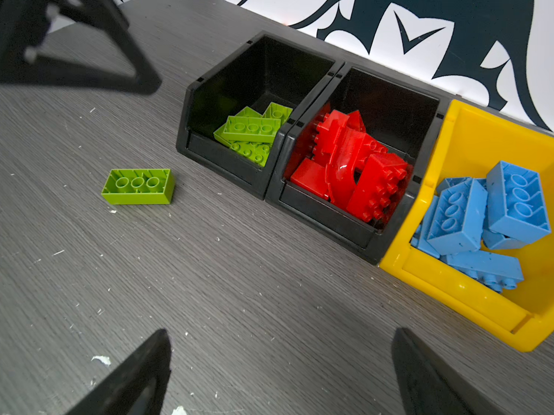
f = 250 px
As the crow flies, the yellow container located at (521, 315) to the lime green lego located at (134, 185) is 36.1 cm.
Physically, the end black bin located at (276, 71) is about 18.4 cm in length.
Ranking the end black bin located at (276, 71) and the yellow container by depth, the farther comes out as the end black bin.
